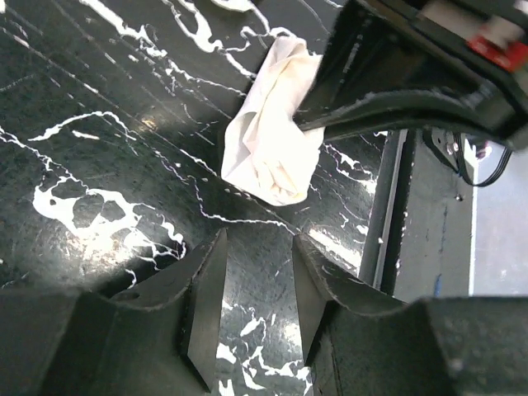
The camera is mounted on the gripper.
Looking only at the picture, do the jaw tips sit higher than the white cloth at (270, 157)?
No.

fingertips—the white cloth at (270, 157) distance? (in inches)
2.6 inches.

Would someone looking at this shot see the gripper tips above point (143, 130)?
No.

